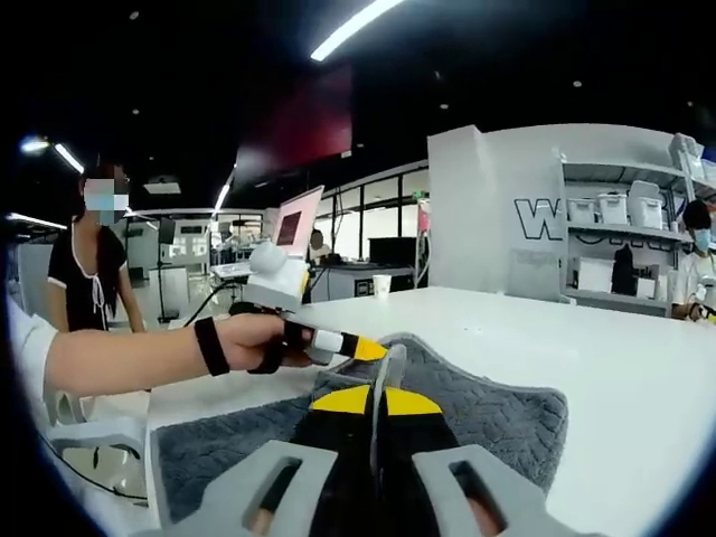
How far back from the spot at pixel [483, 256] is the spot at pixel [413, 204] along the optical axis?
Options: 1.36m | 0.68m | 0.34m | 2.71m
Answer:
1.36m
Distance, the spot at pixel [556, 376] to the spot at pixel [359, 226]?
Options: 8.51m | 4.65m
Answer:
4.65m
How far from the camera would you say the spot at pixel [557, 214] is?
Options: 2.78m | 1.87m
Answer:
1.87m
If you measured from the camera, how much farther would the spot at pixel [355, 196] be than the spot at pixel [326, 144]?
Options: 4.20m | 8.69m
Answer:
4.20m
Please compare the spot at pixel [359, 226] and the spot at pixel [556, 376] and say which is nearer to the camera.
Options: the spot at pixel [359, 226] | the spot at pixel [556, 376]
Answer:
the spot at pixel [556, 376]
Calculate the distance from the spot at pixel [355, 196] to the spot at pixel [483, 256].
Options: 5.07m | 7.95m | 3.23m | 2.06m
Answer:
3.23m
